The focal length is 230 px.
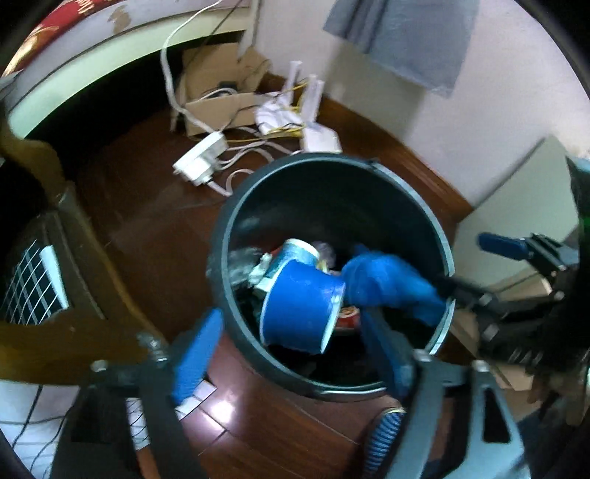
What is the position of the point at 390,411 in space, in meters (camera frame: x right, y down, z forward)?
(0.202, 0.315, 0.327)

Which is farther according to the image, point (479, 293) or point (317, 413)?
point (317, 413)

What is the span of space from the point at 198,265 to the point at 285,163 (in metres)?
0.280

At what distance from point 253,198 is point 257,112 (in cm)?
51.5

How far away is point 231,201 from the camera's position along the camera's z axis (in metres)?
0.189

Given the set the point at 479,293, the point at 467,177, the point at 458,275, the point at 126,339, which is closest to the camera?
the point at 479,293

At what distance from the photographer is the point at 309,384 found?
0.442ft

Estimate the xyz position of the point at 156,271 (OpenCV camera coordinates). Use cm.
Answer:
(-25.6, 3.9, 38.9)

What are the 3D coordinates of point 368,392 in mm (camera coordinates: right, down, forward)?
(59, 102, 133)

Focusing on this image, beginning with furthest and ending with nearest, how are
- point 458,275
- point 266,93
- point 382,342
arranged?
1. point 266,93
2. point 458,275
3. point 382,342

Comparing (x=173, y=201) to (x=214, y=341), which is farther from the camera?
(x=173, y=201)

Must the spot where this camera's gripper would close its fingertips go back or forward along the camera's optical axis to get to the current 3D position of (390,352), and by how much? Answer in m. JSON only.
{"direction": "back", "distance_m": 0.055}

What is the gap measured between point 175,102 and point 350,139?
0.505 m

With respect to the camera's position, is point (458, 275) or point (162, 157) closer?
point (458, 275)

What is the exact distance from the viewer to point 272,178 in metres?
0.215

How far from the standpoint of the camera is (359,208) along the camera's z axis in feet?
0.941

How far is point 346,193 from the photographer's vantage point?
0.896ft

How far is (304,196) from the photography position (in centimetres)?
27.8

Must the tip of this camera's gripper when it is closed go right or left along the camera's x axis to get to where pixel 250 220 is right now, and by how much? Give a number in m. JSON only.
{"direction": "left", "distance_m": 0.039}

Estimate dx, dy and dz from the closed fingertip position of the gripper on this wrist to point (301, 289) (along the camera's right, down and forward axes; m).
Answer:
(0.012, -0.003, 0.057)

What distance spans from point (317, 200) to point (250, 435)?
1.336 feet

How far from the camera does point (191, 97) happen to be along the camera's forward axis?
60.5 centimetres

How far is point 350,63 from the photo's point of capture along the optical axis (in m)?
0.464

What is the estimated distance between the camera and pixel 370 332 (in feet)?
0.308

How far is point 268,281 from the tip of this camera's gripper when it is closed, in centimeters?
14.7

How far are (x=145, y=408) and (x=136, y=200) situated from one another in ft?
1.755

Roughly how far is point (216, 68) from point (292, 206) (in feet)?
2.211
